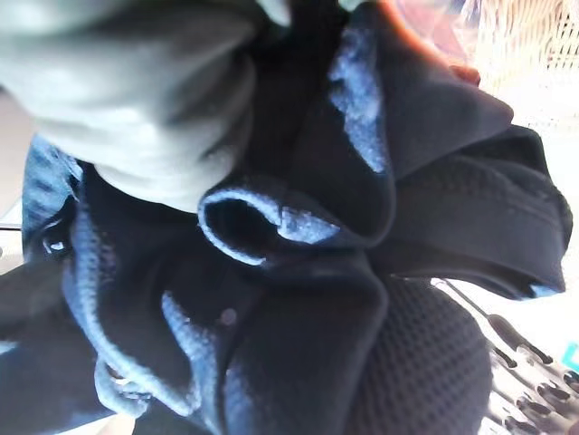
How far is the surface at x=23, y=36 from me, looking through this camera in mm?
Answer: approximately 42 mm
Roughly how far is the surface at x=416, y=414 from the surface at x=346, y=33 in the actual scene in mm?
Answer: approximately 86 mm
Work out how far the surface at x=148, y=149 is from the camera's viewpoint. I need it in mm.
Answer: approximately 62 mm
Tell me if the surface at x=197, y=39 is nearer to the camera than 100 mm. (yes/no)
Answer: yes
